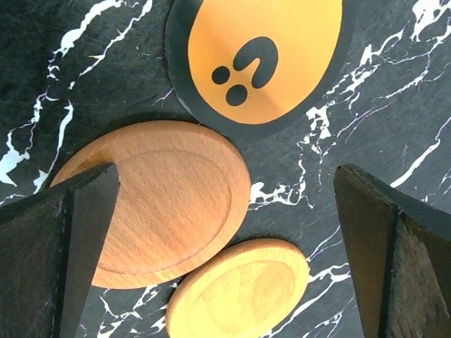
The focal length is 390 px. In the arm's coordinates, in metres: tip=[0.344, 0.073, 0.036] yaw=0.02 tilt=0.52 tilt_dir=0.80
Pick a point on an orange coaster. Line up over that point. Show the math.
Orange coaster: at (185, 178)
Spot straight below the gripper: (207, 146)
Offset right in the picture ≈ -0.009 m
Offset up in the picture ≈ -0.015 m
Picture right, in the arm's axes = (cos(yaw), sin(yaw)) = (cos(0.02), sin(0.02)) = (1.000, 0.020)
Picture up, in the arm's axes = (-sin(yaw), cos(yaw)) = (-0.020, 1.000)
Move = offset right * picture right + offset up * picture up = -0.009 * (1.000, 0.020) + (-0.015) * (-0.020, 1.000) = (-0.009, -0.015) m
Goal = tip + move = (0.344, 0.073) + (-0.009, -0.015) = (0.335, 0.058) m
Distance to move = sqrt((-0.009)^2 + (-0.015)^2) = 0.017 m
Lined up to begin with (within 0.02 m)? 0.017 < 0.02, so yes
